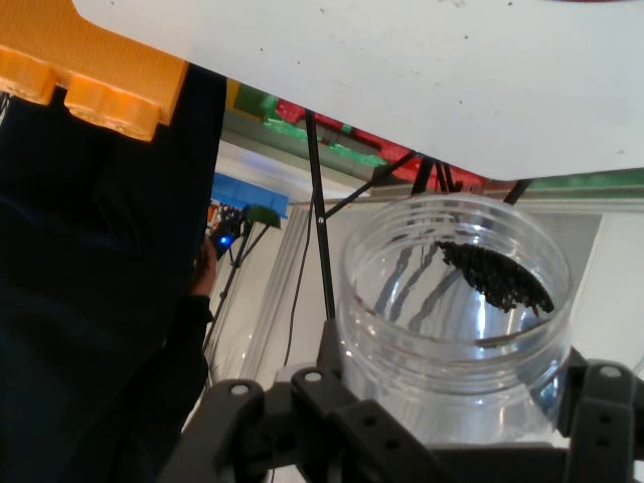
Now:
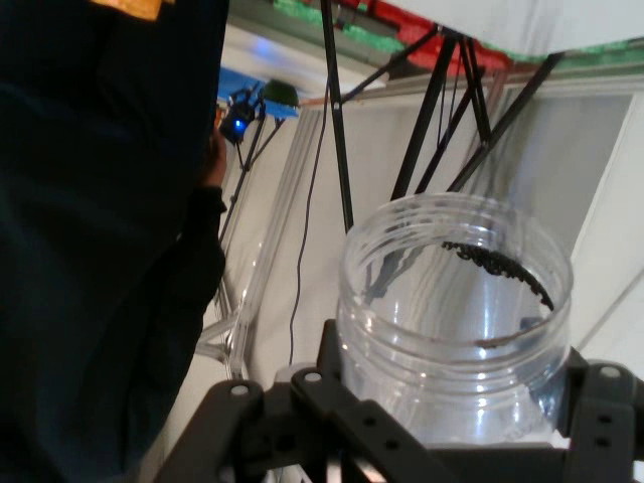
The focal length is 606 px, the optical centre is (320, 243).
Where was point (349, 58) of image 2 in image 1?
[334, 171]
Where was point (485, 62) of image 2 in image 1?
[462, 179]
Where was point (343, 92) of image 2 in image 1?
[329, 202]
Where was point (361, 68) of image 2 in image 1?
[346, 180]
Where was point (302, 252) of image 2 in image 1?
[290, 350]
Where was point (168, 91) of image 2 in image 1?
[160, 205]
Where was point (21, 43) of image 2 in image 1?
[20, 162]
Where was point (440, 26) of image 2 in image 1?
[418, 149]
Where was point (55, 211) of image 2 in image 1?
[41, 324]
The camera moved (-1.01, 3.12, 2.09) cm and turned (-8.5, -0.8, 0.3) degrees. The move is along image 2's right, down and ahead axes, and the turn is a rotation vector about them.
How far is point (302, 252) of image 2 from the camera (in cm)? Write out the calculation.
Same point in image 1: (290, 350)
Lens distortion: small
With the camera's turn undone = (290, 350) rotated by (8.5, 0.8, -0.3) degrees = (299, 259)
Parallax in y = 259 − 252 = 7 px, too small to triangulate
Depth ≈ 237.0 cm
